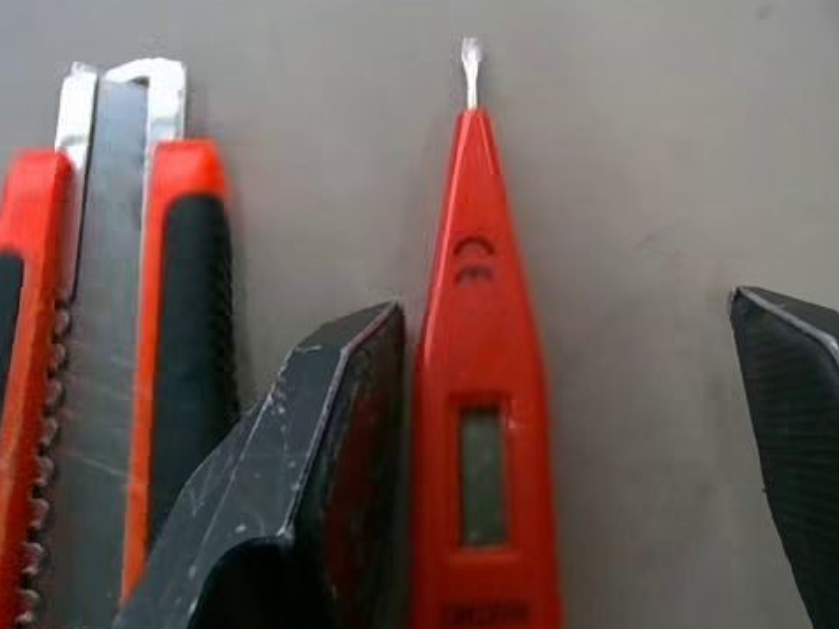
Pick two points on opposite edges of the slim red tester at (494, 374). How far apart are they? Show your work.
Physical size ≈ 1.7 cm
Edges: (415, 374), (543, 374)
Apparent size = 543 - 415 = 128 px
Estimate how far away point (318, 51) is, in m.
0.121
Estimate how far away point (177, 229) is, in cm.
9.7
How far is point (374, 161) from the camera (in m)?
0.111
